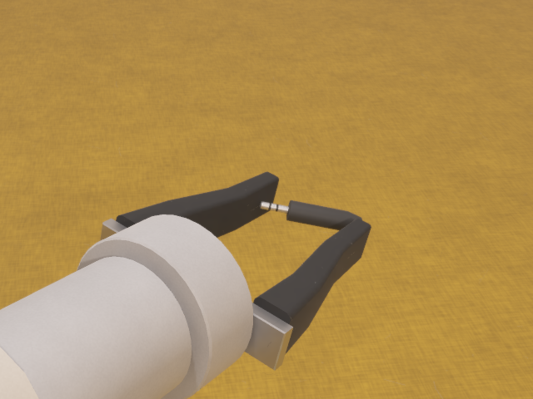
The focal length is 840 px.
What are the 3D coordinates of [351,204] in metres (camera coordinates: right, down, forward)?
(0.087, 0.006, 0.863)

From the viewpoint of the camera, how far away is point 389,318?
2.261ft

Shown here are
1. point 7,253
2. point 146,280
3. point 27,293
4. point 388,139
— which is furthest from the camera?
point 388,139

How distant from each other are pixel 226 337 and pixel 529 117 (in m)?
0.89

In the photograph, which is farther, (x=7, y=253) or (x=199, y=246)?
(x=7, y=253)

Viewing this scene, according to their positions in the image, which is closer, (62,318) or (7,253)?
(62,318)

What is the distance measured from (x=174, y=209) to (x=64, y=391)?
4.92 inches

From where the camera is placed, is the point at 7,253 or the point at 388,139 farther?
the point at 388,139

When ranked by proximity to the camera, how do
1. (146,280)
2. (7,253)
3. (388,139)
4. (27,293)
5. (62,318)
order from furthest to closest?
(388,139)
(7,253)
(27,293)
(146,280)
(62,318)

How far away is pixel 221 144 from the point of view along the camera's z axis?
985 mm

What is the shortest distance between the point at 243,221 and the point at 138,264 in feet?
0.36

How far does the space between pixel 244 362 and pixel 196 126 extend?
1.488ft

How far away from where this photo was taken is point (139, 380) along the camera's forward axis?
265 mm

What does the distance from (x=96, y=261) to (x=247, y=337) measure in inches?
2.43

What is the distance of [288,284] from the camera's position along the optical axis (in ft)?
1.06

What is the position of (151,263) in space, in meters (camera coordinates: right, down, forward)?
(-0.039, 0.022, 0.289)

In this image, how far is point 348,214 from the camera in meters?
0.40

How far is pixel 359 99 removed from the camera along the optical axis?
3.708 ft

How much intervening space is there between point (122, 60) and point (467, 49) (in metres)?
0.55

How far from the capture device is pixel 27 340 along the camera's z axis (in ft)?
0.80

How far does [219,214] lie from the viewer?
37.2 cm

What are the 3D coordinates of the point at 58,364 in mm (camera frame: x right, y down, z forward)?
(-60, 48, 242)

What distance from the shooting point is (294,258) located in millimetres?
766
